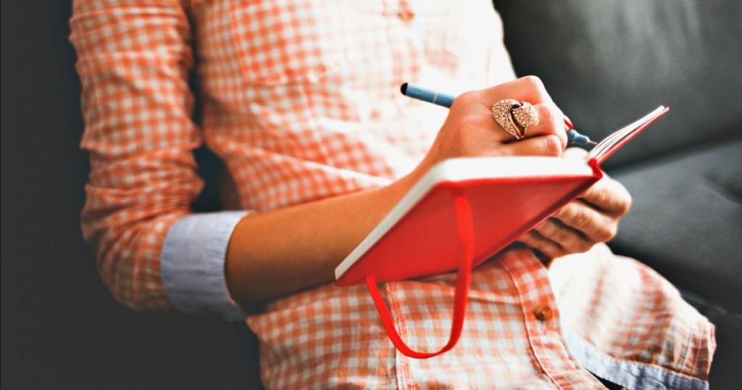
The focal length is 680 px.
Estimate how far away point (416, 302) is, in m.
0.53
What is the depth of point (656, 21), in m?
0.77
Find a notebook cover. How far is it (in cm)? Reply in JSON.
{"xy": [440, 225], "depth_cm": 38.5}
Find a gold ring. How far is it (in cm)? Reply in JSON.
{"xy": [515, 117], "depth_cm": 43.4}
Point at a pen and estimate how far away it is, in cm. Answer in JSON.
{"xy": [449, 101], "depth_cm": 50.7}
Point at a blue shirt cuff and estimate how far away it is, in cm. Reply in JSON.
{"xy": [199, 264], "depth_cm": 54.7}
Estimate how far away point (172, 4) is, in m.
0.55
